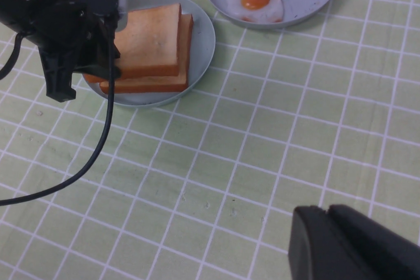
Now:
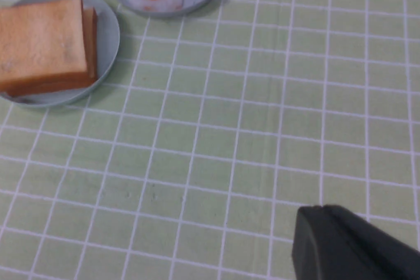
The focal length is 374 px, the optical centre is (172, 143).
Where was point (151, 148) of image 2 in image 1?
[235, 162]
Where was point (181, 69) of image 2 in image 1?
[276, 84]
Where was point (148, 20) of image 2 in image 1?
[245, 30]
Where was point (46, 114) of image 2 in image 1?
[135, 113]
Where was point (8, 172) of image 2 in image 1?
[94, 165]
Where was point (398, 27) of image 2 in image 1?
out of view
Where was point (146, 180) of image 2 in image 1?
[226, 193]
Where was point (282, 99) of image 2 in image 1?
[386, 129]
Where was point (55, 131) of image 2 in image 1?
[142, 131]
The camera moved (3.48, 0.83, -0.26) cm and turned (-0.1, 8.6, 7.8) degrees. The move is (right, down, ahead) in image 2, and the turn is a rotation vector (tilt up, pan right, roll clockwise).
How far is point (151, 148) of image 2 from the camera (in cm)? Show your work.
In image 1: (235, 162)
Lens distortion: small
Without the rotation = (235, 162) rotated by (0.1, -8.6, -7.8) degrees = (180, 156)
Shift in x = 180 - 151 = 29 px
Pixels from centre = 180 - 172 = 8 px
Depth = (focal length × move right - pixels from centre × move ahead) / shift = (374 × 3.48 - 8 × (-0.26)) / 29 = (1301.52 - (-2.08)) / 29 = 1303.6 / 29 = 45.0 cm
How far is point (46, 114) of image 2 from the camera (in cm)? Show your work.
In image 1: (135, 113)
Lens distortion: small
Without the rotation = (135, 113) rotated by (0.1, -8.6, -7.8) degrees = (73, 121)
Shift in x = 73 - 46 = 27 px
Pixels from centre = 73 - 172 = -99 px
Depth = (focal length × move right - pixels from centre × move ahead) / shift = (374 × 3.48 - (-99) × (-0.26)) / 27 = (1301.52 - 25.74) / 27 = 1275.78 / 27 = 47.3 cm
